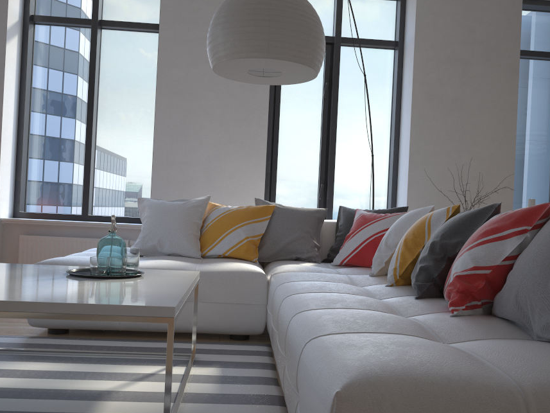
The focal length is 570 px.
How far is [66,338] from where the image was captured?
314 cm

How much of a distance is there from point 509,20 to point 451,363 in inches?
190

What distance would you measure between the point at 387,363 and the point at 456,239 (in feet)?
3.95

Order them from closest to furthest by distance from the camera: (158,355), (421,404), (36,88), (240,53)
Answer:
(421,404) → (240,53) → (158,355) → (36,88)

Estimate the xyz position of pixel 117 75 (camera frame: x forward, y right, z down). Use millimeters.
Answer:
(5486, -1514, -1255)

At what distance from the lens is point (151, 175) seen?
216 inches

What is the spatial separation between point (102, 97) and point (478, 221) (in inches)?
165

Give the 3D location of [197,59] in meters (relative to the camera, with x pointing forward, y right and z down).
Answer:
(5.07, -0.68, -1.30)

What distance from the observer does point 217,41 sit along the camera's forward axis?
271 cm

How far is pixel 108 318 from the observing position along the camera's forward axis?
175 centimetres

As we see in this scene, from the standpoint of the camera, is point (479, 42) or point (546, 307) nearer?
point (546, 307)

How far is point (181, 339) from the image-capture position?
3.29 m

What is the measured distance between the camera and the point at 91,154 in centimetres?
534

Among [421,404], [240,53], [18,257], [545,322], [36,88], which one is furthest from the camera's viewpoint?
[36,88]

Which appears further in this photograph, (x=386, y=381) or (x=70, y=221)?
(x=70, y=221)

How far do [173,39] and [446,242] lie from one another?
356cm

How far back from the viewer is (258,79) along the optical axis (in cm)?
306

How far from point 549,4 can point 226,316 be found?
4.64 meters

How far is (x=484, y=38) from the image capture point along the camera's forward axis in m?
5.24

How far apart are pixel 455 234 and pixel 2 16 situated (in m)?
4.44

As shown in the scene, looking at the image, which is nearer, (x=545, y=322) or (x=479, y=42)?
(x=545, y=322)

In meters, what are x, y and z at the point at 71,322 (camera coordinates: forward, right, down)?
(3.18, -1.14, 0.65)

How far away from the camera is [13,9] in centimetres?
510
